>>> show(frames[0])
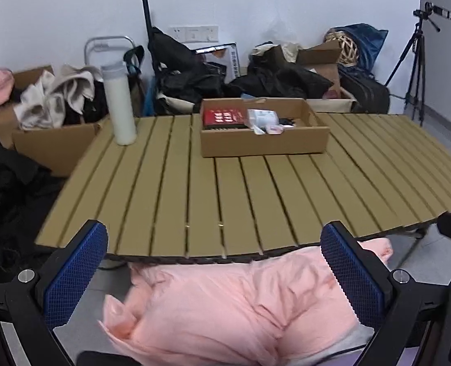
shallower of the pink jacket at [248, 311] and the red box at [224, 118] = the pink jacket
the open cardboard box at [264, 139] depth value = 566 millimeters
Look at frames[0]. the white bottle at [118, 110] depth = 577 millimeters
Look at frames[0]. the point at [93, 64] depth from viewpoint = 1106 millimeters
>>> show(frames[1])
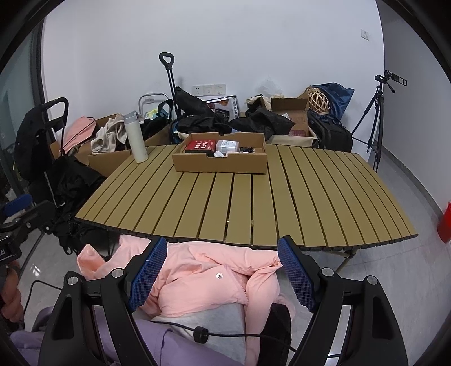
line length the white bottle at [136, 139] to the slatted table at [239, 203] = 500 millimeters
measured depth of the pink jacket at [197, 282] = 253 millimeters
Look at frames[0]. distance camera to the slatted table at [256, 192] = 498 millimeters
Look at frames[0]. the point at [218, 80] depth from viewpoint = 853 millimeters
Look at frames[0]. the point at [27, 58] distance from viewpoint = 1008 millimeters
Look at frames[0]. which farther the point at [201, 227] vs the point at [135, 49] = the point at [135, 49]
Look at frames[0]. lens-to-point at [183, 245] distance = 399 millimeters
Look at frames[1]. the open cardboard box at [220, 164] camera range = 551 millimeters
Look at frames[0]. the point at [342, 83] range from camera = 984 millimeters
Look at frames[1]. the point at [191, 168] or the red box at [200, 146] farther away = the red box at [200, 146]
